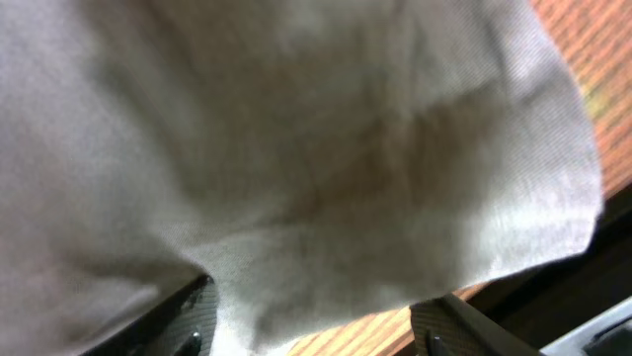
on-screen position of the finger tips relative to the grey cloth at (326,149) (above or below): Below.
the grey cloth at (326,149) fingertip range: 1.7 inches.
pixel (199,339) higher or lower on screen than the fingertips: Lower.
